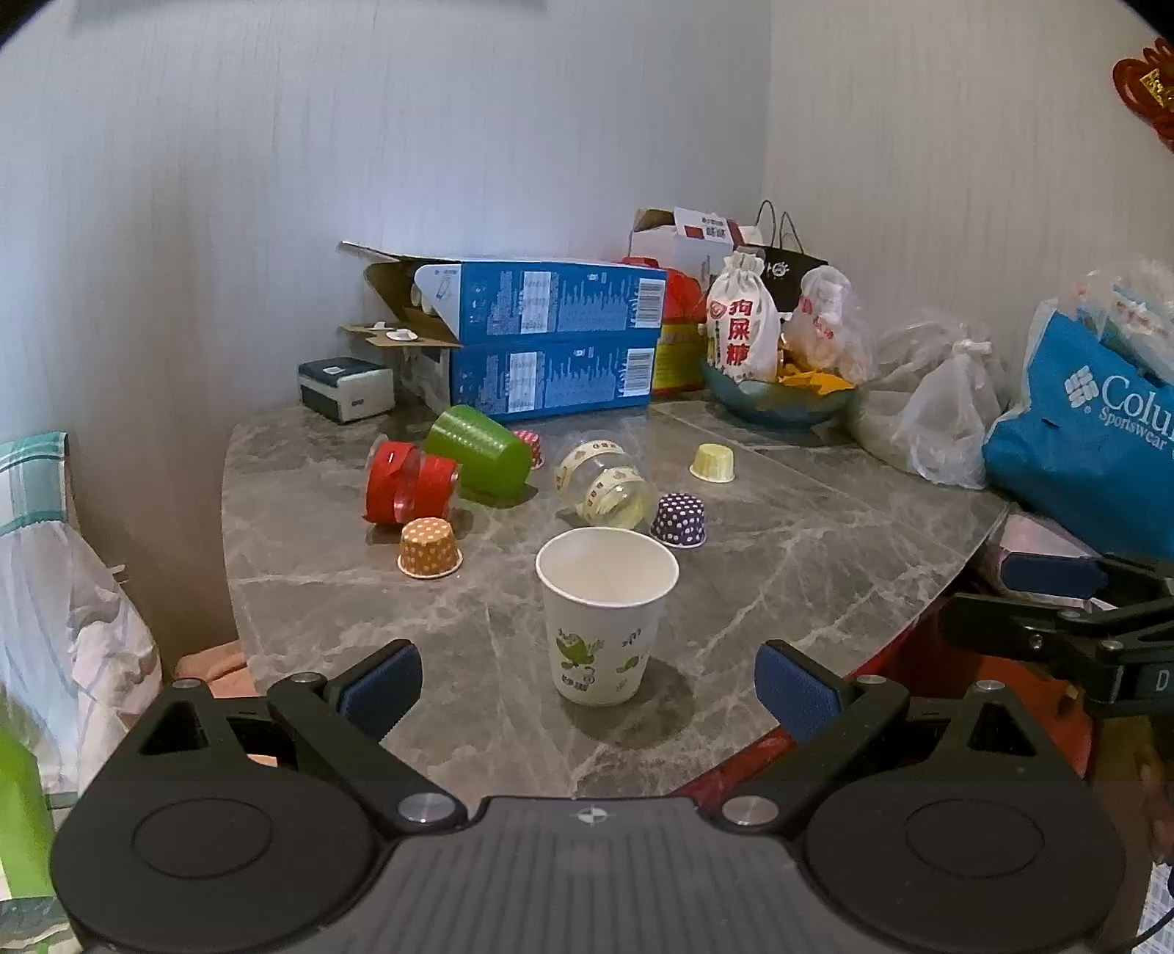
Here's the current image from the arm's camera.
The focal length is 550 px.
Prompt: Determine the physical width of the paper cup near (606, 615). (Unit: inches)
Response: 2.3 in.

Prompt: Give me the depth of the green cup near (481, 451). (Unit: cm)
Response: 46.4 cm.

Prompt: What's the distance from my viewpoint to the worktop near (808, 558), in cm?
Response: 42.8 cm.

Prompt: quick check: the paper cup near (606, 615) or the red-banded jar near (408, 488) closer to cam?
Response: The paper cup.

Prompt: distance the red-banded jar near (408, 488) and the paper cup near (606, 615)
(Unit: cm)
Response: 22.5 cm.

